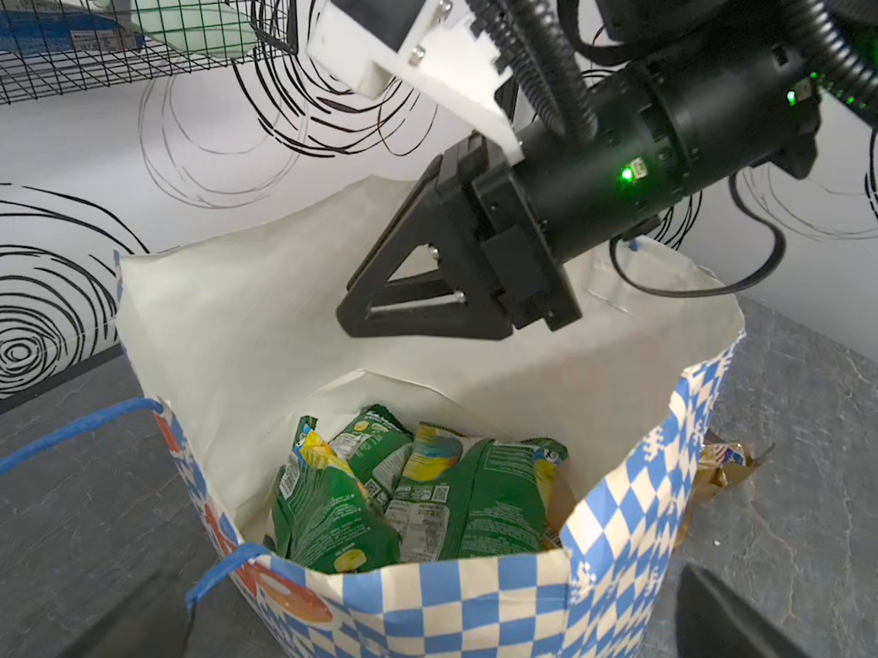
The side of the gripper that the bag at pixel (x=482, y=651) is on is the right.
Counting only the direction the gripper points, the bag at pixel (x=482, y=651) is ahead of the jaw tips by 4.8 cm.
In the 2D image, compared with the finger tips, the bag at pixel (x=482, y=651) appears lower.
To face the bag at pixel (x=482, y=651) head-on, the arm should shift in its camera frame down.
